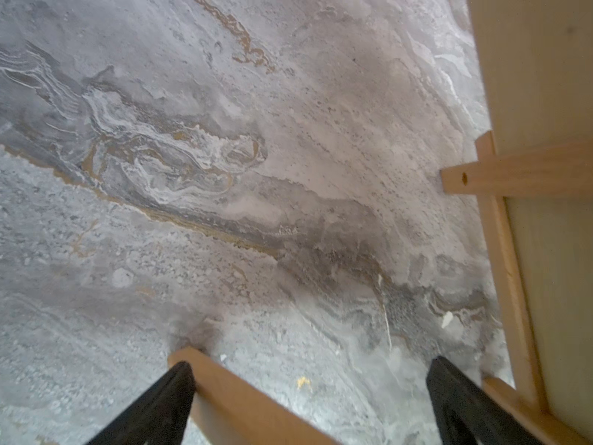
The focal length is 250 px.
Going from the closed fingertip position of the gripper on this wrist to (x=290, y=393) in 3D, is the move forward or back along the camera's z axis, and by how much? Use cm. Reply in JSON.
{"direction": "forward", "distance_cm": 6.0}

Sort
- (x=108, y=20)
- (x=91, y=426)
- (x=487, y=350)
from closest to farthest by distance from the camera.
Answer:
(x=91, y=426) < (x=108, y=20) < (x=487, y=350)

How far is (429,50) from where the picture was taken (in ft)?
0.656

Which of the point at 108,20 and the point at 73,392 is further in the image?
the point at 108,20

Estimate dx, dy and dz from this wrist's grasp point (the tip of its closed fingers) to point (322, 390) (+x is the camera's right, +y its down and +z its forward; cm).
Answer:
(1.1, 4.9, 6.3)

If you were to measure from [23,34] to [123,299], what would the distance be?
14.8cm

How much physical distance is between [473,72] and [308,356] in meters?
0.251

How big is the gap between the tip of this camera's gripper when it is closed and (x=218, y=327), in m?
0.077

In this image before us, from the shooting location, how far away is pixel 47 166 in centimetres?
14.4

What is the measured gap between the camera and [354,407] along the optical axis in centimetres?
16.0

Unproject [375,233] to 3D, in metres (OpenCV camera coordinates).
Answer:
(0.057, 0.007, 0.175)

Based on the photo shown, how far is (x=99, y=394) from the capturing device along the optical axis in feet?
0.448

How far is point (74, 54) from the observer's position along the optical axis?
15.3 cm

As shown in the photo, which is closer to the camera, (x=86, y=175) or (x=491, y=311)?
(x=86, y=175)

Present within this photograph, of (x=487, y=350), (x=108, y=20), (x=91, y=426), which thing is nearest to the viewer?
(x=91, y=426)

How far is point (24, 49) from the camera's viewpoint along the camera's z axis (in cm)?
14.8

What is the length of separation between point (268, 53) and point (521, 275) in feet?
0.658

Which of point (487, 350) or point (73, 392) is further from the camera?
point (487, 350)

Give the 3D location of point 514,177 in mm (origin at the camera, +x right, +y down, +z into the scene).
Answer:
(104, -20, 112)

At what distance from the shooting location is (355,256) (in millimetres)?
171

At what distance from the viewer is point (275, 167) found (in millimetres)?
167

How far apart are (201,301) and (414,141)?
0.183 metres

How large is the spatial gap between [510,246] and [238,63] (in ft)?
0.639

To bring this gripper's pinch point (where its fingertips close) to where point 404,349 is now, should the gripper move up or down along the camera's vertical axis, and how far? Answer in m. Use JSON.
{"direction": "down", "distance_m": 0.032}

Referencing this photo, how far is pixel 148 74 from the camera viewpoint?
6.24 inches

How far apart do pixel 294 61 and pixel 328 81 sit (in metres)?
0.027

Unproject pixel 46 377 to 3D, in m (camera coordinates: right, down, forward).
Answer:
(-0.127, 0.074, 0.134)
